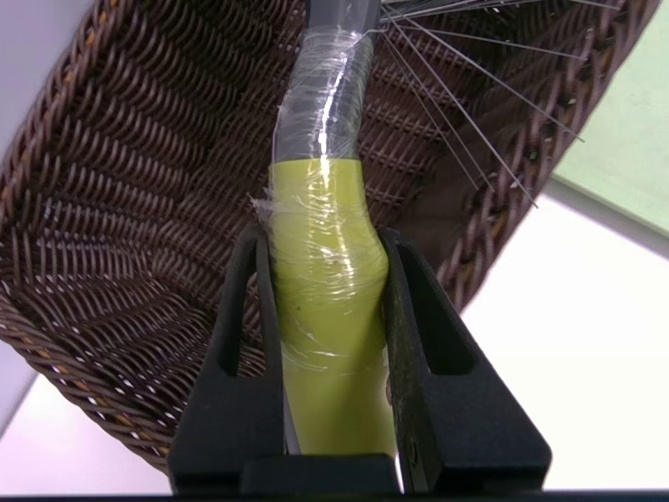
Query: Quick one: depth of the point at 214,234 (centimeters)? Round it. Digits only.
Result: 28
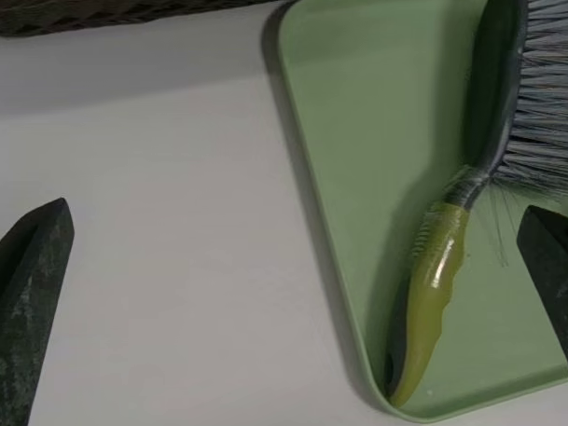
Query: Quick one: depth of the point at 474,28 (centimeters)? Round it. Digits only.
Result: 42
